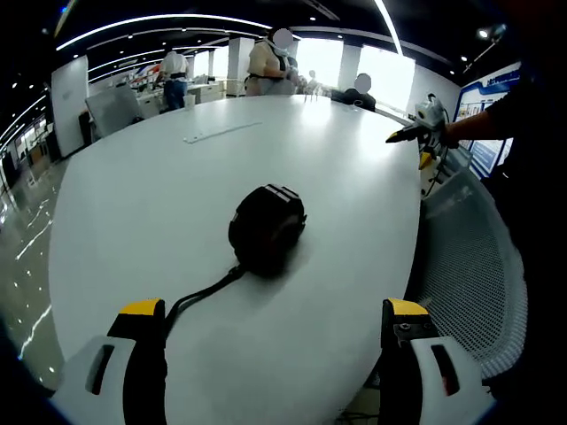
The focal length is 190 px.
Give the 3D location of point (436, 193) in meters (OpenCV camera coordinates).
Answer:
(0.388, -0.061, 0.344)

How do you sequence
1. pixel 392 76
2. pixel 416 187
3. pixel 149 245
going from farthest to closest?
pixel 392 76
pixel 416 187
pixel 149 245

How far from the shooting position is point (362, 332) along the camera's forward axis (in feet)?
0.554

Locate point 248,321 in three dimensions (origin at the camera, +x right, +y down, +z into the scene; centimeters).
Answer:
(-3.3, 10.6, 16.9)

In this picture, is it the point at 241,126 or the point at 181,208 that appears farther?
the point at 241,126

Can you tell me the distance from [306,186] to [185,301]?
0.943ft

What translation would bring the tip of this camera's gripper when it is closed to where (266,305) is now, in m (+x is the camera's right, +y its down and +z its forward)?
(-0.019, 0.035, 0.070)

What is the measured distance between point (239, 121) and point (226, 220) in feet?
1.788

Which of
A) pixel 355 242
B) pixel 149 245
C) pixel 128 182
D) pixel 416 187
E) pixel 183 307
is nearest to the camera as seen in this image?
pixel 183 307

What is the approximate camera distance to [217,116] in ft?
2.325

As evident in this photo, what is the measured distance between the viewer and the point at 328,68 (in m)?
3.779

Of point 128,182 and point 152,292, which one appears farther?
point 128,182

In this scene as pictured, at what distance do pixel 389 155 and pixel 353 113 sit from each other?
2.733ft

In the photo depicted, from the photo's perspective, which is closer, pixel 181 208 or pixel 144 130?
pixel 181 208

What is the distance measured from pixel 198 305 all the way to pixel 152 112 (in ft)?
10.574

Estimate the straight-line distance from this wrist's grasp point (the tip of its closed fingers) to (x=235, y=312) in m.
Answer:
0.088

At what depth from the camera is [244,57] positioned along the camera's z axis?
12.966 feet

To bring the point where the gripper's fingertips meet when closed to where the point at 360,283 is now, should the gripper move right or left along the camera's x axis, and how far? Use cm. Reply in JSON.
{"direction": "right", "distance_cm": 10.0}

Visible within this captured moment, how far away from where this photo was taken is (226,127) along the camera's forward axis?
22.98 inches

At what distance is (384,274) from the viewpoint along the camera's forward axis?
22.7 centimetres

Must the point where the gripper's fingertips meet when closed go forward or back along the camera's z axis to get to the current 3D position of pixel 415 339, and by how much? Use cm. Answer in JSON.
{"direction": "back", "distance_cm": 5.8}

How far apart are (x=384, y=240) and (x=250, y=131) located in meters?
0.519

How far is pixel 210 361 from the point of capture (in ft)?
0.429

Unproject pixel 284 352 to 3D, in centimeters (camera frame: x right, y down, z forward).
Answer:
(0.4, 13.2, 14.9)

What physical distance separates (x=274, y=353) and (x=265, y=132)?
60.0 centimetres

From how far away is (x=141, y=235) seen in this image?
22.5cm

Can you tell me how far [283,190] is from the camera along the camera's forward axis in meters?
0.192
